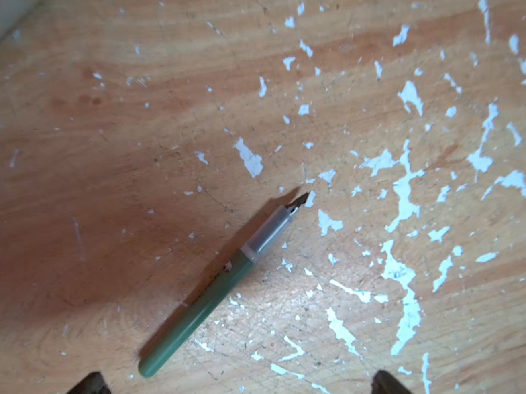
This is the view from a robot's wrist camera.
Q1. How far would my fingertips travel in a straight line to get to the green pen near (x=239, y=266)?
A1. roughly 55 millimetres

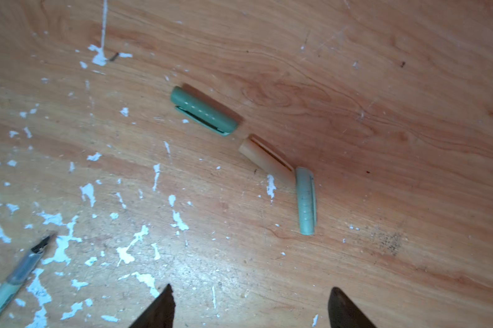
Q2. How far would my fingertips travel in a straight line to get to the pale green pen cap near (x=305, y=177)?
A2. roughly 118 millimetres

